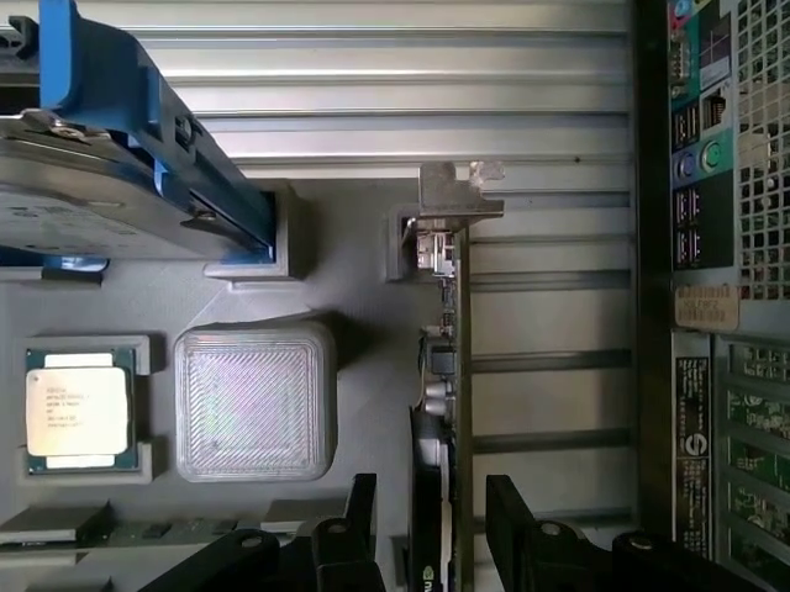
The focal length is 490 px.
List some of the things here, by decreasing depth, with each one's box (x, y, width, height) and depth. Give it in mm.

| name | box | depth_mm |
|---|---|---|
| gray fixture plate | [0, 181, 441, 411] | 231 |
| CPU processor chip | [26, 368, 104, 90] | 206 |
| clear plastic box | [175, 318, 162, 164] | 86 |

